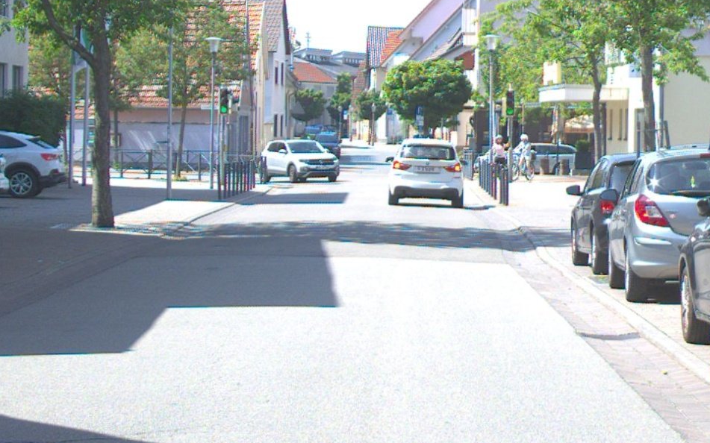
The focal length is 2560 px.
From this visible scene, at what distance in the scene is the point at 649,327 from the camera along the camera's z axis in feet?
69.5

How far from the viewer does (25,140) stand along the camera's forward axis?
59964 millimetres

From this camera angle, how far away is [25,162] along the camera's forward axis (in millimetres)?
52377

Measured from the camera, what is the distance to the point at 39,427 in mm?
12296

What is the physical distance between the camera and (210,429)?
1231 centimetres

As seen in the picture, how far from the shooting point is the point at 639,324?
21390 millimetres

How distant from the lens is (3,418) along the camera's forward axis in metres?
12.6

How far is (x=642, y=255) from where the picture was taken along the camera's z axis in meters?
25.3

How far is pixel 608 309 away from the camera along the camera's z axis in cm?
2350
